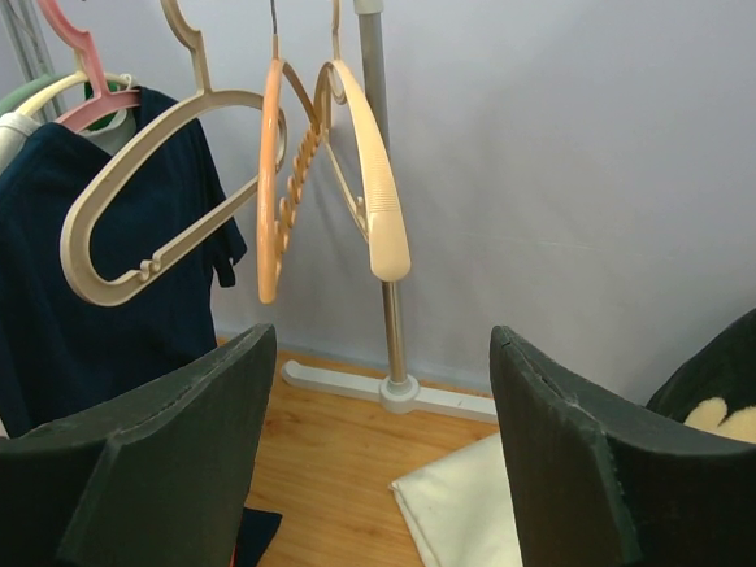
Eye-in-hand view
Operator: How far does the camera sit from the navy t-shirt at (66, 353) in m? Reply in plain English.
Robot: 0.339 metres or so.
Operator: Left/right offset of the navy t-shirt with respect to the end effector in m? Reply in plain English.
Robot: 0.221 metres to the left, roughly.
